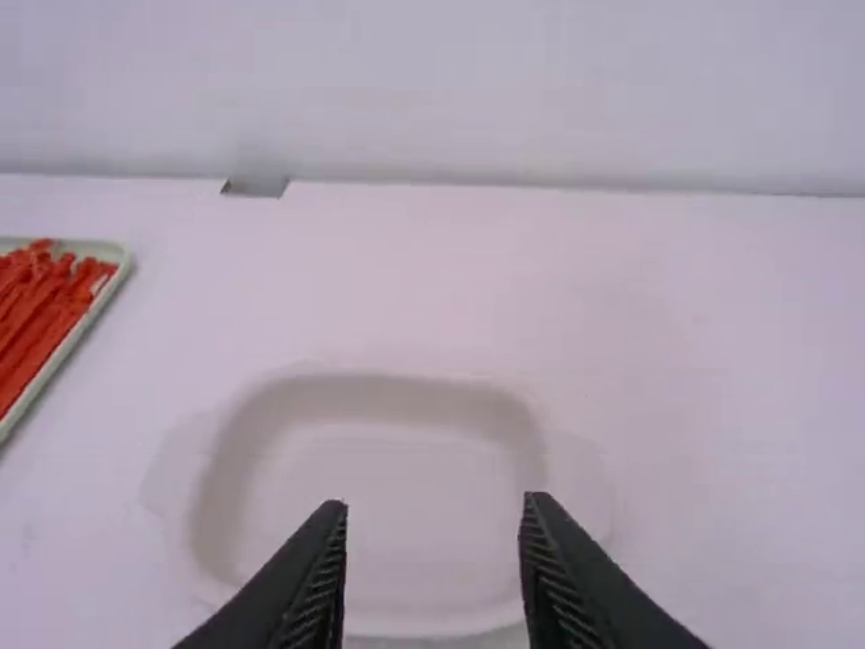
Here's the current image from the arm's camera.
how far is the white dish seen at (x=379, y=392) in front of gripper along the direction its pointing
[a] 37.4 inches
[b] 13.8 inches
[c] 8.4 inches
[d] 22.7 inches
c
how much do we shift the wrist sideways to center the fingers on the white dish seen at (x=379, y=392)
[a] right by 1.4 inches
[b] left by 1.4 inches
b
